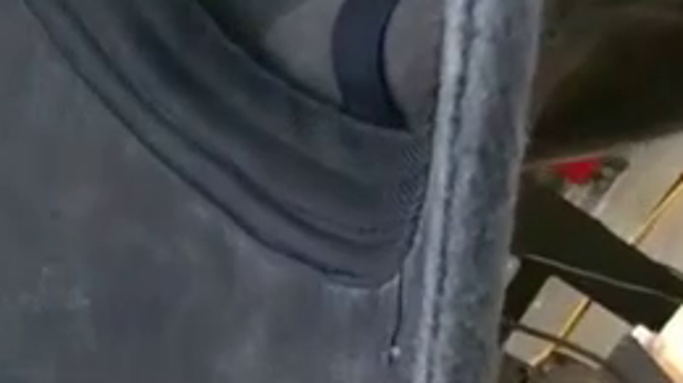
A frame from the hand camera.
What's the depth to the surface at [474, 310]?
It's 0.064 m away.
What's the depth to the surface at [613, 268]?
It's 0.847 m away.
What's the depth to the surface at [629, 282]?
It's 0.821 m away.
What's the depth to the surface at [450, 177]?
It's 0.061 m away.
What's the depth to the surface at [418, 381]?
It's 0.067 m away.
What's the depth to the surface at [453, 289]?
It's 0.064 m away.
